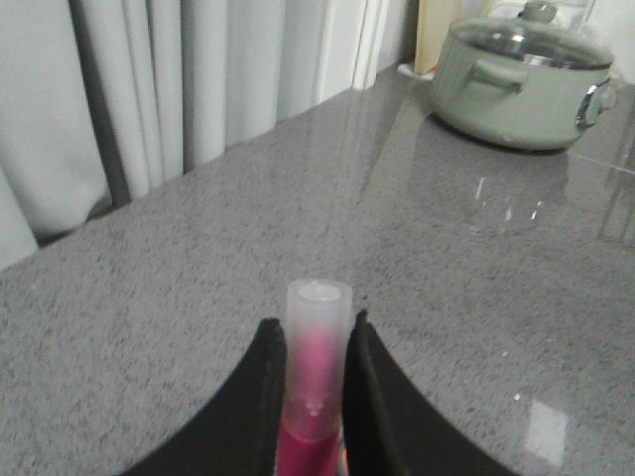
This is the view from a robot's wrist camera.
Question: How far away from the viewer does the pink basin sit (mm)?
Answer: Not in view

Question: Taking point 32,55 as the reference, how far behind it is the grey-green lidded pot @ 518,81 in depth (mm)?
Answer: 273 mm

